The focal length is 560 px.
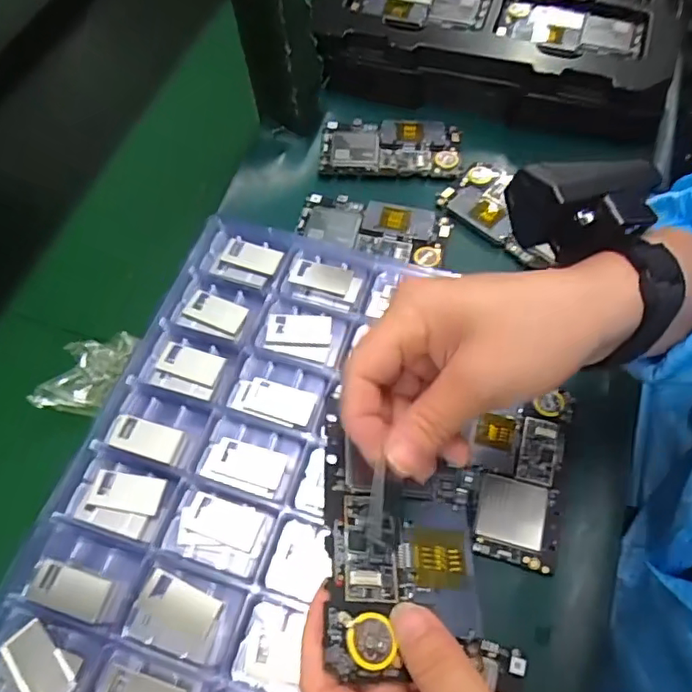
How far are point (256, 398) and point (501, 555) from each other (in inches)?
7.25

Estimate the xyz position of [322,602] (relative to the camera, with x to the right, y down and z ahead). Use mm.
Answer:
(-9, 102, 219)

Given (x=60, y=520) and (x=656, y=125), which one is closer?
(x=60, y=520)

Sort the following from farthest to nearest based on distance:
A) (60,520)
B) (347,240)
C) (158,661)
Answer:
(347,240), (60,520), (158,661)

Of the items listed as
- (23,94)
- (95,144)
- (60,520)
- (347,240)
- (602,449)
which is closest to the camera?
(60,520)

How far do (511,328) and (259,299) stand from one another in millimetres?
232

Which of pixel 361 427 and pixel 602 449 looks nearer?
pixel 361 427

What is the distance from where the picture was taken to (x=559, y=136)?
487mm

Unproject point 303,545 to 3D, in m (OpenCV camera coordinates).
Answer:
(-0.025, 0.116, 0.320)

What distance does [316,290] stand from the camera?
0.41 metres

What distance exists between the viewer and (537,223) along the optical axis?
25.3 cm

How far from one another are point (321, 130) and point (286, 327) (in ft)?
0.75

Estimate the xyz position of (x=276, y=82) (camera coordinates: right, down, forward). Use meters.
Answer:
(-0.059, -0.223, 0.477)

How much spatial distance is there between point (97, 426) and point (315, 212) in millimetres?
242

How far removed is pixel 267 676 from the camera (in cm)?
28.7

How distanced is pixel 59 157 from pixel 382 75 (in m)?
0.65

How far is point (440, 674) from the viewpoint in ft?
0.63

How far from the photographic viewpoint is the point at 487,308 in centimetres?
21.4

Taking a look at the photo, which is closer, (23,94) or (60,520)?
(60,520)

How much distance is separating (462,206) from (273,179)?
16.7cm

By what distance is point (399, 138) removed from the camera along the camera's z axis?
0.51 m

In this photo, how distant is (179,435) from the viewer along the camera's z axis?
35.3cm

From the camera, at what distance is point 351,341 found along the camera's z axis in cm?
38.8
